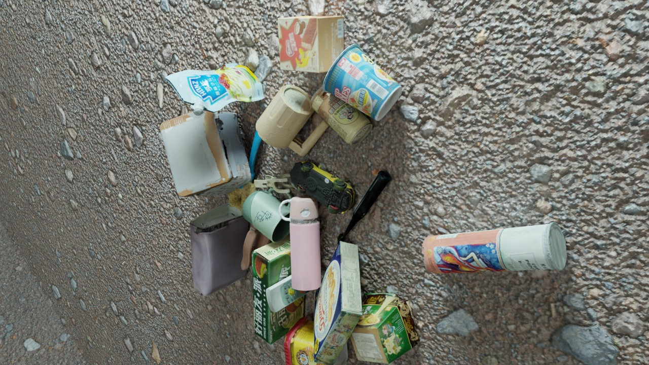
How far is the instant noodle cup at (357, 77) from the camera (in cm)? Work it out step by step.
Endpoints: (333, 62), (392, 107)
Physical size: about 12.7 cm
Apparent size = sqrt((392 - 333)^2 + (107 - 62)^2) = 74 px
Focal length: about 470 px
Distance from the camera = focal length * physical size / apparent size = 470 * 12.7 / 74 = 80.7 cm
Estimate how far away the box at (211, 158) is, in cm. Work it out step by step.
Endpoints: (190, 112), (212, 195)
Physical size: about 19.5 cm
Apparent size = sqrt((212 - 190)^2 + (195 - 112)^2) = 86 px
Distance from the camera = focal length * physical size / apparent size = 470 * 19.5 / 86 = 106.6 cm
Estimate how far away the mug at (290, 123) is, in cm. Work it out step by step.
Endpoints: (307, 92), (268, 144)
Physical size: about 13.1 cm
Apparent size = sqrt((307 - 268)^2 + (144 - 92)^2) = 65 px
Distance from the camera = focal length * physical size / apparent size = 470 * 13.1 / 65 = 94.7 cm
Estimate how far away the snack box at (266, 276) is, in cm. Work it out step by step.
Endpoints: (273, 242), (277, 340)
Physical size: about 23.2 cm
Apparent size = sqrt((277 - 273)^2 + (340 - 242)^2) = 98 px
Distance from the camera = focal length * physical size / apparent size = 470 * 23.2 / 98 = 111.3 cm
